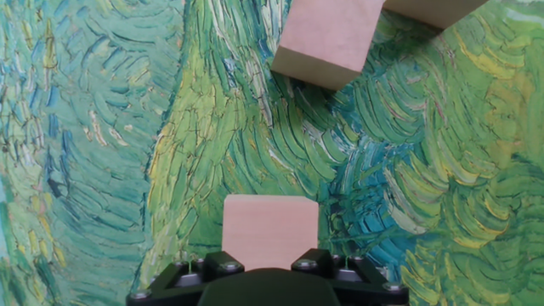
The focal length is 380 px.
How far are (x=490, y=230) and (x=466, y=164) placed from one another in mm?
59

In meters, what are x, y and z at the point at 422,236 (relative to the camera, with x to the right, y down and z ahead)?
(0.121, 0.071, 0.315)

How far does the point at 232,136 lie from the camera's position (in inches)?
11.85

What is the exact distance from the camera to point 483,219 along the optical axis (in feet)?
1.058

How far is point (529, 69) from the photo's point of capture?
336 mm

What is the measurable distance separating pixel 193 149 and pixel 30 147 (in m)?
0.117

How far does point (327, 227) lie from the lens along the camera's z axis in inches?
12.03

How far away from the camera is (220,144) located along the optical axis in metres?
0.299

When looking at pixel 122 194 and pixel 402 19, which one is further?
pixel 402 19

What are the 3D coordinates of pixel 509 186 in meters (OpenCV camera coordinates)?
(0.200, 0.031, 0.327)

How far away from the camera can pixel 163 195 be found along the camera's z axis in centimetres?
29.1

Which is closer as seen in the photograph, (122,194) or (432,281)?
(122,194)

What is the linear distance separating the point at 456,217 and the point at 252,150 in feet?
0.583

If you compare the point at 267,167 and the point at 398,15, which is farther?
the point at 398,15

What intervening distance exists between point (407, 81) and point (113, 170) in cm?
24.5

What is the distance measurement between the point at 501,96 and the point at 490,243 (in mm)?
125

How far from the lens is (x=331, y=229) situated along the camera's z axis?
1.003 ft

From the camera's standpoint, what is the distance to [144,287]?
0.285m

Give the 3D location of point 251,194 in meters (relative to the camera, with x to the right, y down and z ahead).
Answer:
(-0.018, 0.035, 0.300)

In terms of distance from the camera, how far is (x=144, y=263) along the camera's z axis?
28.6cm

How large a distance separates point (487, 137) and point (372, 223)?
4.89 inches
